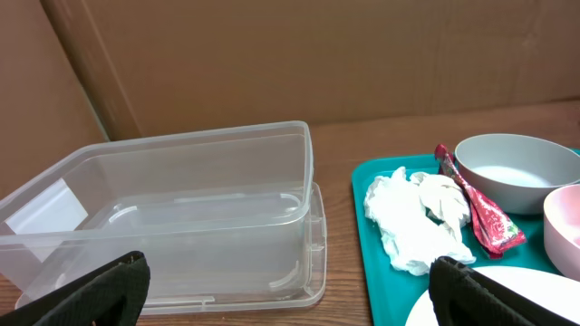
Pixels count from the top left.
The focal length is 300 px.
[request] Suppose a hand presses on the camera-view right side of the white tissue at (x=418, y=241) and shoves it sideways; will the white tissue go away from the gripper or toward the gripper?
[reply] toward the gripper
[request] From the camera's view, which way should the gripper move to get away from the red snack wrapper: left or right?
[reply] left
